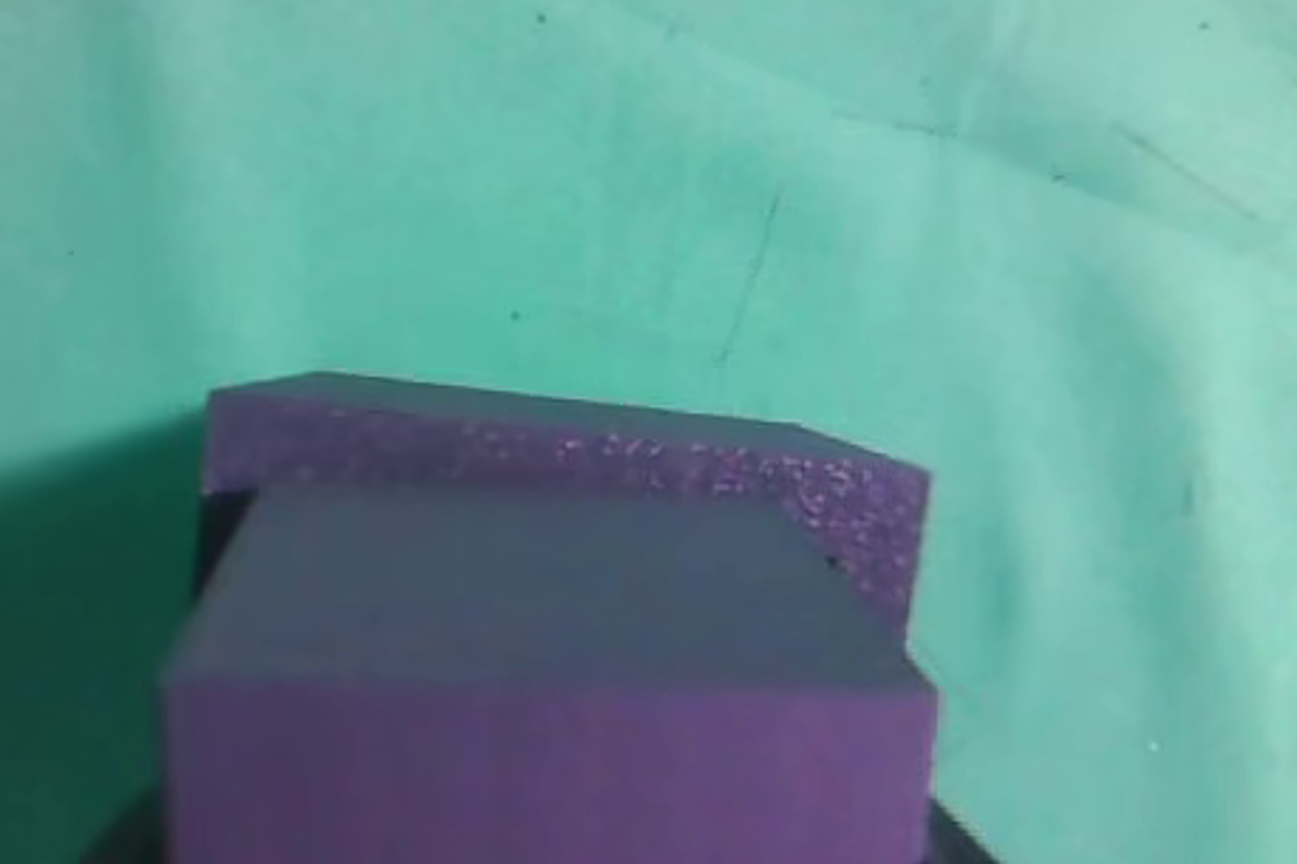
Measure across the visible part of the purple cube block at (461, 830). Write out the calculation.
Physical size ≈ 5.3 cm
Edge pixels: (170, 835), (923, 824)
Size in the image = √((923 - 170)² + (835 - 824)²) = 753 px
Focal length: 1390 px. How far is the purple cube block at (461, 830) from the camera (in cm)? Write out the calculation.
Distance = focal length × physical size / size in the image = 1390 × 5.3 / 753 = 9.8 cm
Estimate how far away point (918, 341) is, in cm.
23.4
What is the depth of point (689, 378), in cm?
23.4
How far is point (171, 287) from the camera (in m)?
0.232
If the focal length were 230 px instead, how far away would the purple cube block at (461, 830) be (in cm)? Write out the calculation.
Distance = focal length × physical size / size in the image = 230 × 5.3 / 753 = 1.6 cm
